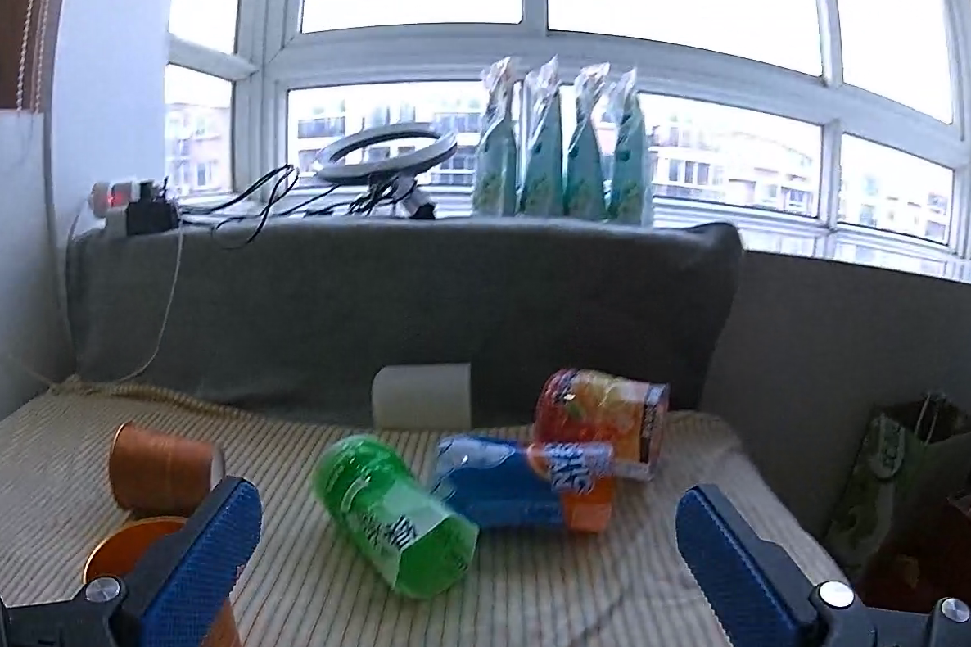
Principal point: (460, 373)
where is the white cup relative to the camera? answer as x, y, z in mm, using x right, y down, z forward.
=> (-42, 50, 496)
